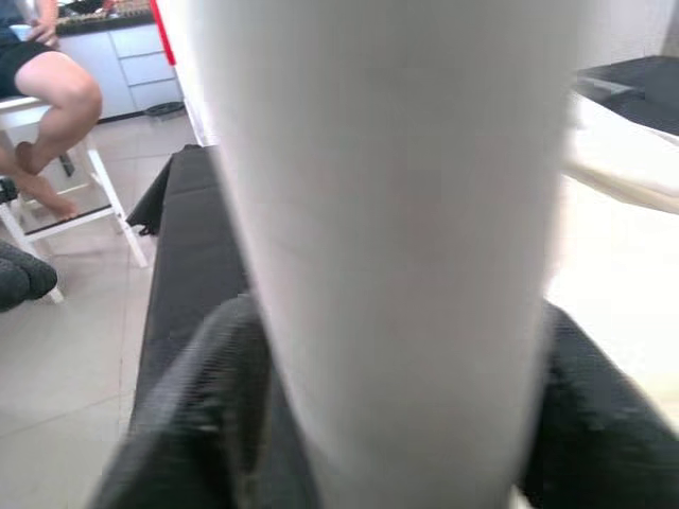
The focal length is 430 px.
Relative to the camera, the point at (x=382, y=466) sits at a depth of 61 millimetres.
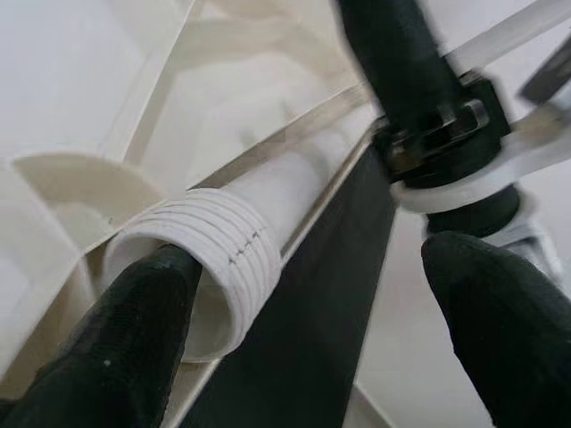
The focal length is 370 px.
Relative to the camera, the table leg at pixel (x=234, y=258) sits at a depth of 97 millimetres.
